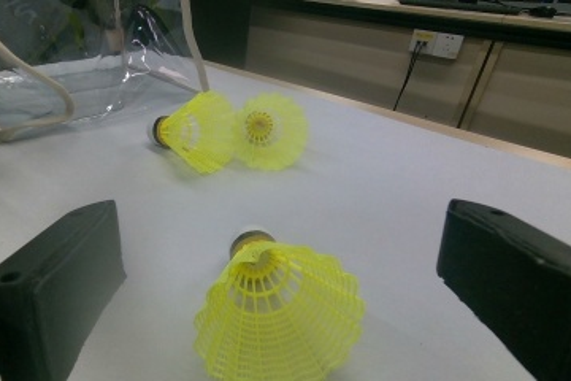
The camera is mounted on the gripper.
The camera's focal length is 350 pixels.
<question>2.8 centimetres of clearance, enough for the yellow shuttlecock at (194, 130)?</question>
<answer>no</answer>
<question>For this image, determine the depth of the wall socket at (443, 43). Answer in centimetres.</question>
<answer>121.3 centimetres</answer>
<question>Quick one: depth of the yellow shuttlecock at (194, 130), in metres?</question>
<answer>0.292 metres</answer>
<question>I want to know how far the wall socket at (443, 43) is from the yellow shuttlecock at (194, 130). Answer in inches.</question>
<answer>50.0 inches</answer>
